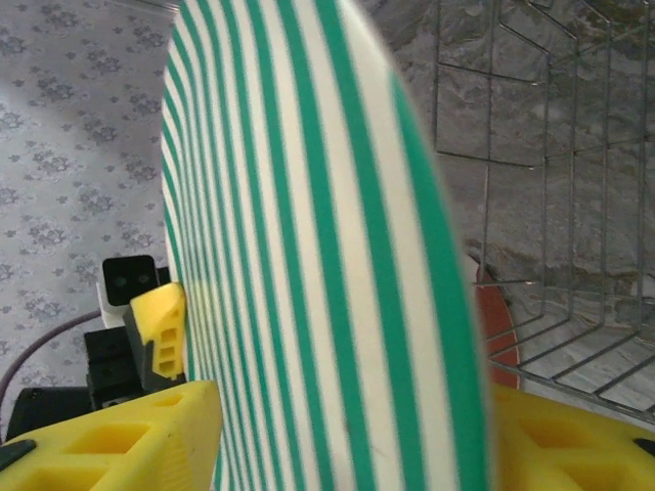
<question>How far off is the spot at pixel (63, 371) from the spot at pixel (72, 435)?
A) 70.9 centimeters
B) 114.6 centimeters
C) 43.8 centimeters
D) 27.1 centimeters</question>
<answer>A)</answer>
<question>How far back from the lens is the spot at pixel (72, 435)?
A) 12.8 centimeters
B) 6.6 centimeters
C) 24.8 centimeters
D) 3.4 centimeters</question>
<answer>B)</answer>
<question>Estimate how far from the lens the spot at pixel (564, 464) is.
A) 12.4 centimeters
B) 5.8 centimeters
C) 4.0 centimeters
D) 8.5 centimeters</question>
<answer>B)</answer>
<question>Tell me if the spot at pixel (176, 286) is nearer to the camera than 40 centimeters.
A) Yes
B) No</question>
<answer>A)</answer>
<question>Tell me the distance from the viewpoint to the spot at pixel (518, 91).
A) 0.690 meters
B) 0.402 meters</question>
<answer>B)</answer>
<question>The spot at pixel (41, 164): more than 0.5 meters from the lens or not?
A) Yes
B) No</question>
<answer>A)</answer>
